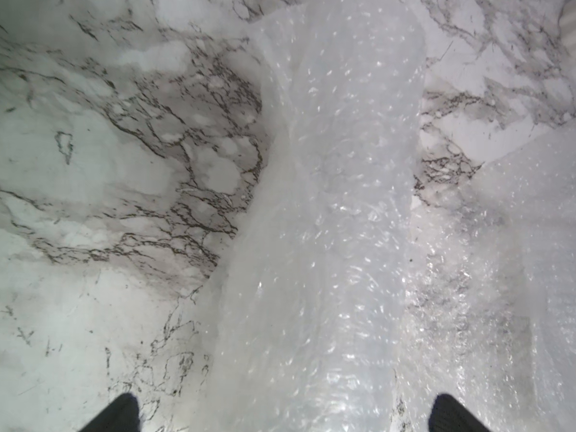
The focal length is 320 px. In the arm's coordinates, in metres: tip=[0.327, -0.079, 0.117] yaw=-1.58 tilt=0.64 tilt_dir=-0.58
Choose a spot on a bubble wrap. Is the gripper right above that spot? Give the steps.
Bubble wrap: at (289, 428)
Going straight down, the gripper lands at: (214, 326)
Gap right in the picture ≈ 0.014 m
Gap up in the picture ≈ -0.021 m
Picture right, in the arm's axes = (cos(yaw), sin(yaw)) = (cos(-1.58), sin(-1.58)) = (-0.009, -1.000)
Picture up, in the arm's axes = (-sin(yaw), cos(yaw)) = (1.000, -0.009)
Move = gap right * picture right + gap up * picture up = 0.014 * (-0.009, -1.000) + (-0.021) * (1.000, -0.009) = (-0.021, -0.014) m
New position = tip + move = (0.327, -0.079) + (-0.021, -0.014) = (0.306, -0.093) m
Length of the move = sqrt((-0.021)^2 + (-0.014)^2) = 0.025 m
Lined up (within 0.02 m)? 0.025 >= 0.02, so no
